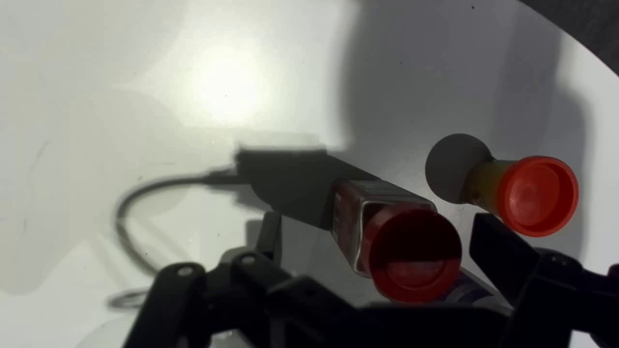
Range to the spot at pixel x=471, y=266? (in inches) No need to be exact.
11 inches.

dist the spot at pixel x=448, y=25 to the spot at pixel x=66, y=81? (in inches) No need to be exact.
10 inches.

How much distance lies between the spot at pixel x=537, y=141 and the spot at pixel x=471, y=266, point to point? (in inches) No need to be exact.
4 inches.

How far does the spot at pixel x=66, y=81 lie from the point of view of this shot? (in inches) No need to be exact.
9 inches.

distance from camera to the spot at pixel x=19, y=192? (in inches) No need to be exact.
9 inches.

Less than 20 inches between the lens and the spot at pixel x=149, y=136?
Yes.

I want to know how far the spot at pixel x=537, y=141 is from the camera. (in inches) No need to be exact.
11 inches.

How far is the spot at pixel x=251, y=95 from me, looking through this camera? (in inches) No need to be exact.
10 inches.

